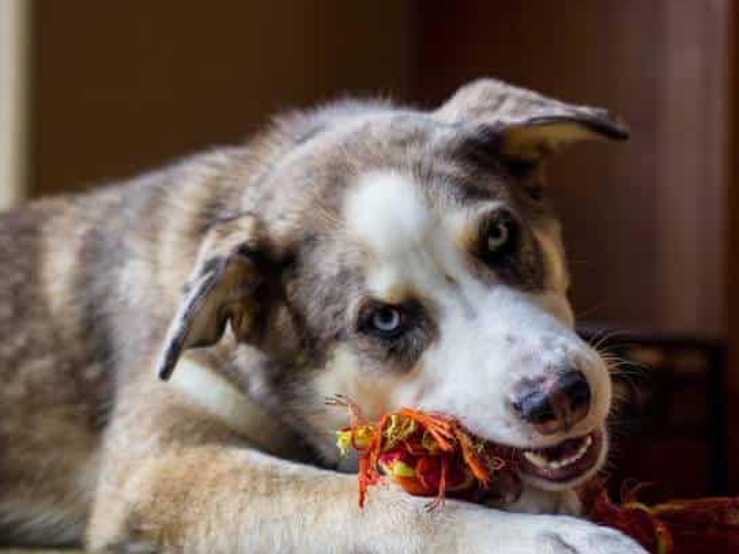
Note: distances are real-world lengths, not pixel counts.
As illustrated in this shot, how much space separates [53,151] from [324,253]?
151 cm

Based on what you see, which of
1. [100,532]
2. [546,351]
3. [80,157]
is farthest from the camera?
[80,157]

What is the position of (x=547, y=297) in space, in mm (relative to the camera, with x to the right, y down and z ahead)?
(255, 29, 2282)

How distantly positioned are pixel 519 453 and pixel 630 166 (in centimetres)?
202

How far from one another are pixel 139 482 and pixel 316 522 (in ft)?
1.16

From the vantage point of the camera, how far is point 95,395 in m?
2.70

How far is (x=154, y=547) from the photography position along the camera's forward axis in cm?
238

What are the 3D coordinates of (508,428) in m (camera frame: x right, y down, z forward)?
(0.18, 0.19, 2.04)

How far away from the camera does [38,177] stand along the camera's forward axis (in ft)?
11.9

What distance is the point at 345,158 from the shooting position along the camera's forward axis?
243cm

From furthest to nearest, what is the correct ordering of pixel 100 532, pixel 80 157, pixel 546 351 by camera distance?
pixel 80 157 → pixel 100 532 → pixel 546 351

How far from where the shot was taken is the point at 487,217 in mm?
2256

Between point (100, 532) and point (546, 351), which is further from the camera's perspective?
point (100, 532)

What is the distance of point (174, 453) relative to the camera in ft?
7.98

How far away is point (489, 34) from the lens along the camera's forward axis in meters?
4.40

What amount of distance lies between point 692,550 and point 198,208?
99 centimetres

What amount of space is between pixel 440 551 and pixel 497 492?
14 centimetres

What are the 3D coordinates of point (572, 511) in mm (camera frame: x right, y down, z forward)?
(273, 315, 2151)

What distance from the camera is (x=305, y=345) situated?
236 cm

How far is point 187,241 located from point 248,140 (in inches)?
11.0

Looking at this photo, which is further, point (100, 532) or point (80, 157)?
point (80, 157)

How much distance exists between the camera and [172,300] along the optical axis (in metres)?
2.60

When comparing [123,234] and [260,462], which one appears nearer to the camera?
[260,462]
